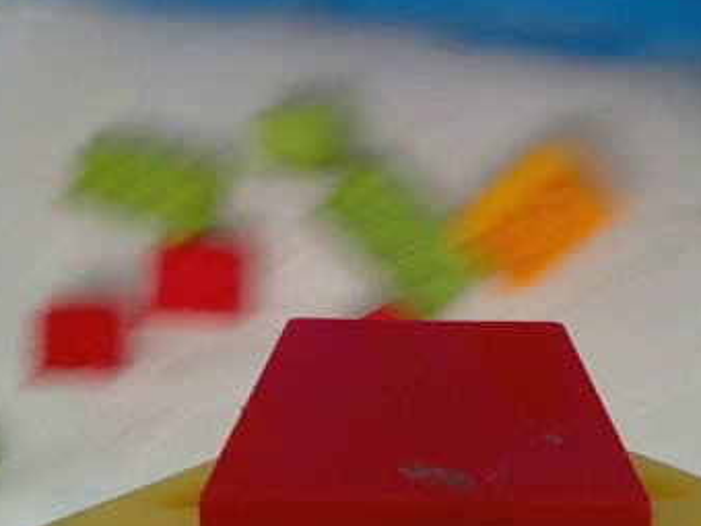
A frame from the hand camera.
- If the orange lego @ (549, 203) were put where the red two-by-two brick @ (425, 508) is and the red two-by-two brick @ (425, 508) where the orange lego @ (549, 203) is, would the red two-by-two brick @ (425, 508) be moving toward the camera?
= no
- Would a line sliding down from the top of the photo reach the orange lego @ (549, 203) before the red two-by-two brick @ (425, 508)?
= yes
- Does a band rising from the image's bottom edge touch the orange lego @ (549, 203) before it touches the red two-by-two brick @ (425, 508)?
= no
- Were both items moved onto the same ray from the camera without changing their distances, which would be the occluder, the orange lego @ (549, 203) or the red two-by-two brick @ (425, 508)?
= the red two-by-two brick
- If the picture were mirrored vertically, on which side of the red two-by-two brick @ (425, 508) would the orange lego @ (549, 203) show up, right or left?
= right
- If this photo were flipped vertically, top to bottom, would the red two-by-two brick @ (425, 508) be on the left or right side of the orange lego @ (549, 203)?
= left
